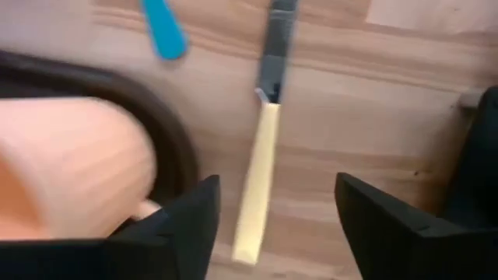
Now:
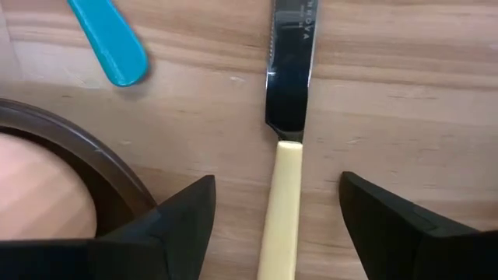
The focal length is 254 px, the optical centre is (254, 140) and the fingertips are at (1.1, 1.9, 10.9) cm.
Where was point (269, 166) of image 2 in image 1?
[253, 123]
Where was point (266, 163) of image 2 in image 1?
[252, 121]
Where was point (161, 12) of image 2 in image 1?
[198, 16]
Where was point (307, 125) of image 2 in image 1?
[283, 94]
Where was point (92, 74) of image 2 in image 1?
[147, 50]
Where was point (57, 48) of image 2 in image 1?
[125, 32]
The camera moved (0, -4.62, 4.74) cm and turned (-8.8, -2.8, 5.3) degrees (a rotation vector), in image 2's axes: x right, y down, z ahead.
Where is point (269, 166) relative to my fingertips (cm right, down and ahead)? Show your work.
Same point in image 1: (253, 123)
Lens distortion: small
Corrected for the turn = (253, 123) rotated by (8.8, 2.8, -5.3) degrees = (262, 83)
Shift in y = 83 − 166 = -83 px
Pixels from centre = 83 − 140 = -57 px
Depth = (focal length × move down − pixels from centre × move ahead) ÷ shift = (254 × (-4.62) − (-57) × 4.74) ÷ (-83) = (-1173.48 − (-270.18)) ÷ (-83) = -903.3 ÷ (-83) = 10.9 cm
Right of the camera = (x − centre x) × depth ÷ focal length = (269 − 254) × 10.9 ÷ 254 = 0.6 cm
Down from the camera = (y − centre y) × depth ÷ focal length = (166 − 140) × 10.9 ÷ 254 = 1.1 cm
Offset = (right, down, depth) − fingertips = (0.6, 1.1, 10.9) − (1.1, 1.9, 10.9) = (-0.5, -0.8, 0.0) cm
Would closing now pinch that exact spot? yes
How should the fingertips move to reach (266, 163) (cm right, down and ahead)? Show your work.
Same point in image 1: (252, 121)
Lens distortion: small
Corrected for the turn = (252, 121) rotated by (8.8, 2.8, -5.3) degrees = (261, 81)
Shift in y = 81 − 163 = -82 px
Pixels from centre = 81 − 140 = -59 px
Depth = (focal length × move down − pixels from centre × move ahead) ÷ shift = (254 × (-4.62) − (-59) × 4.74) ÷ (-82) = (-1173.48 − (-279.66)) ÷ (-82) = -893.82 ÷ (-82) = 10.9 cm
Right of the camera = (x − centre x) × depth ÷ focal length = (266 − 254) × 10.9 ÷ 254 = 0.5 cm
Down from the camera = (y − centre y) × depth ÷ focal length = (163 − 140) × 10.9 ÷ 254 = 1.0 cm
Offset = (right, down, depth) − fingertips = (0.5, 1.0, 10.9) − (1.1, 1.9, 10.9) = (-0.6, -0.9, 0.0) cm
Would closing now pinch that exact spot? yes
